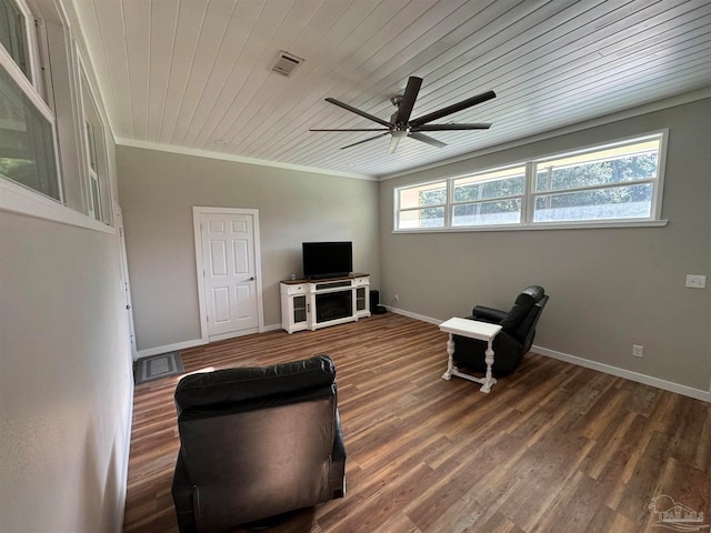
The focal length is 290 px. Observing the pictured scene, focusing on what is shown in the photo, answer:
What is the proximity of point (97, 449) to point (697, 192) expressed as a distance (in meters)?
4.78

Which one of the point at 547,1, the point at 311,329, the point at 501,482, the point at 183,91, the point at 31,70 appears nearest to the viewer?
the point at 31,70

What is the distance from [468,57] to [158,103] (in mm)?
2753

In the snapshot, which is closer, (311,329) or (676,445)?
(676,445)

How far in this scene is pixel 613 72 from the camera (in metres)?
2.31

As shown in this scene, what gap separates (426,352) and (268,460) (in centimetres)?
291

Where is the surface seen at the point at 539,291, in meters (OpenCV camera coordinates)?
(2.06, 0.28, 3.25)

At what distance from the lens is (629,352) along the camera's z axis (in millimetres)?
3188

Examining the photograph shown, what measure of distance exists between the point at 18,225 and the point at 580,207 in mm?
4499

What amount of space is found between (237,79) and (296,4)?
946mm

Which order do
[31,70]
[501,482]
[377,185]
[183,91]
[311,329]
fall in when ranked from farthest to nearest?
[377,185]
[311,329]
[183,91]
[501,482]
[31,70]

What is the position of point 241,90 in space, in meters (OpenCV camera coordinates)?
(-0.98, -1.52, 2.50)

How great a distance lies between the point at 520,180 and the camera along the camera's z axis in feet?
13.1

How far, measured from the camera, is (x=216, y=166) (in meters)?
4.33

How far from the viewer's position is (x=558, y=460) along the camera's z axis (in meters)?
2.07

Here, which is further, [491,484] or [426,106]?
[426,106]

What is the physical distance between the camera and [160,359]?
3836mm

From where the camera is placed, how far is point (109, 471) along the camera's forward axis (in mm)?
1442

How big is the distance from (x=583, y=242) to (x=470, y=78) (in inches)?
94.5

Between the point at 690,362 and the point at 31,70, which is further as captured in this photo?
the point at 690,362

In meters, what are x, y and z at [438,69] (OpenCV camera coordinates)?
(0.64, -1.52, 2.23)

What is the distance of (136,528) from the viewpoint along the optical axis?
1.63 m

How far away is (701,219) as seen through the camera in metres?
2.71
